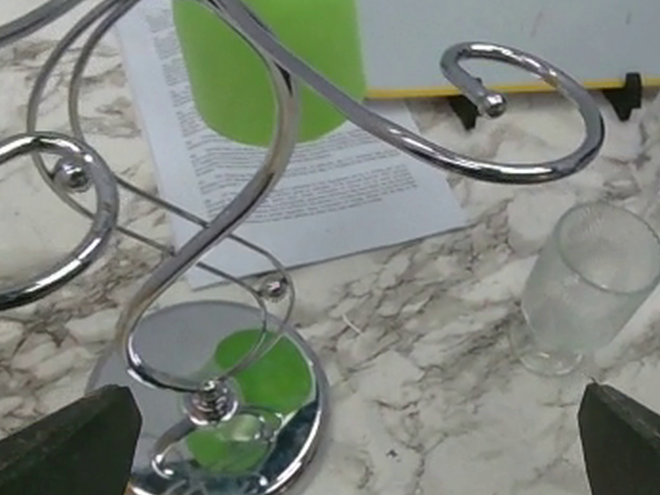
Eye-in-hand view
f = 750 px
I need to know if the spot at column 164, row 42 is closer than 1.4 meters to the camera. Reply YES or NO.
YES
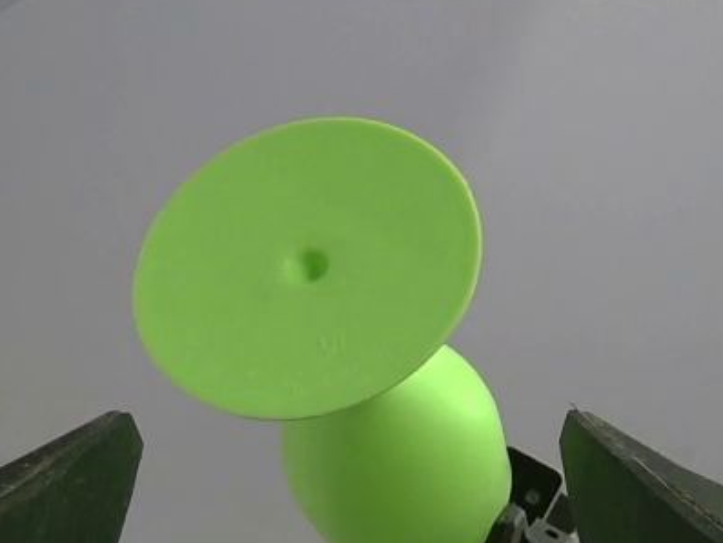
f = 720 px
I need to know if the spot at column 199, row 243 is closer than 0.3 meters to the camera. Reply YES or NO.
YES
